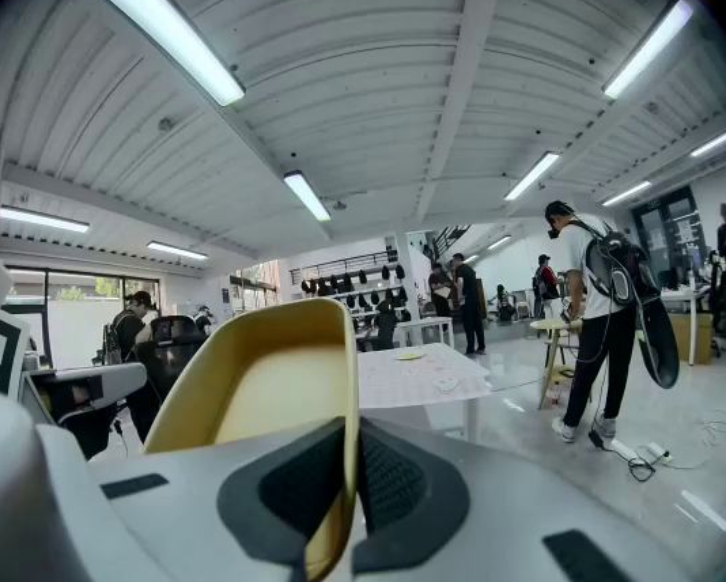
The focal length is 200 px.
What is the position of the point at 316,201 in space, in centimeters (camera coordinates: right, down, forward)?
(-61.7, -121.3, 266.0)

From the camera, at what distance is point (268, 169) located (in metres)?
1.960

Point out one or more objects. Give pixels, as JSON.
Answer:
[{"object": "container", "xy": [268, 384]}]

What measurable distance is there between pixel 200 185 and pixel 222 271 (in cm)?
309.8

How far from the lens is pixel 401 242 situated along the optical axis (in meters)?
4.473

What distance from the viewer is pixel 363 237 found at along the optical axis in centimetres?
463.5

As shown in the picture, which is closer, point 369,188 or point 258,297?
point 369,188

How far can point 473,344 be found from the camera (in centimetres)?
338.9

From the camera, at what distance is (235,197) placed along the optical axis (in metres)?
2.606

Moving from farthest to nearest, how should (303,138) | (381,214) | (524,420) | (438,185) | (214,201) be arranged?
(381,214) → (438,185) → (214,201) → (303,138) → (524,420)

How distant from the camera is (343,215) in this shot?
3999 millimetres

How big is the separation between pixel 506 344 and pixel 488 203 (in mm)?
3051

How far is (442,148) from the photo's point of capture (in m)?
2.248

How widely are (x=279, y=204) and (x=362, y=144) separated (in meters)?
1.635

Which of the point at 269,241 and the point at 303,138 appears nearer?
the point at 303,138

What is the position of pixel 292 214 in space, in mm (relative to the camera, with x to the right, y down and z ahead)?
(-1234, -1401, 3505)

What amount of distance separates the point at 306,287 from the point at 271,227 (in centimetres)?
138.8

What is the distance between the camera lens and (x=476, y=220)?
4377 millimetres
